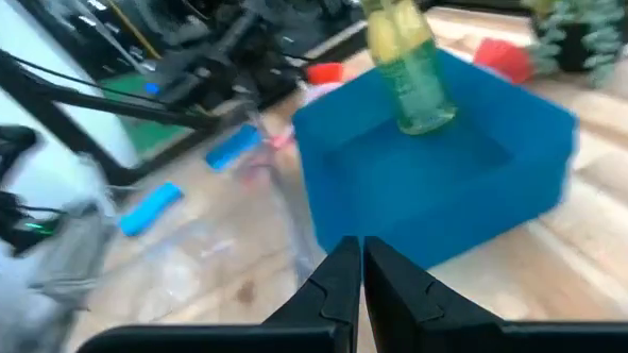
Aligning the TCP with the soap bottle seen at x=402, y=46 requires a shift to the right.
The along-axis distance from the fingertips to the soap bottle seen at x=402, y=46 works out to twenty-six centimetres.
